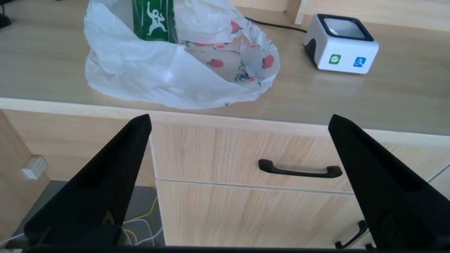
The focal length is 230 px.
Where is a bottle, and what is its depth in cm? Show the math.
Location: (153, 13)
Edges: (133, 21), (174, 21)
Span in pixels = 174 − 133 = 41 px
True span ≈ 5.8 cm
Distance from the camera = focal length × true span / span in pixels = 230 × 5.8 / 41 = 32.5 cm
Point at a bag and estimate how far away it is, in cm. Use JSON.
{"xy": [236, 53], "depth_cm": 41.9}
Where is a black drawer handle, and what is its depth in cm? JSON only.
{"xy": [333, 173], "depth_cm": 34.5}
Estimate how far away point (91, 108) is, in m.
0.28
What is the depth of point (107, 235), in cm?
6.3
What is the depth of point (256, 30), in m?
0.38
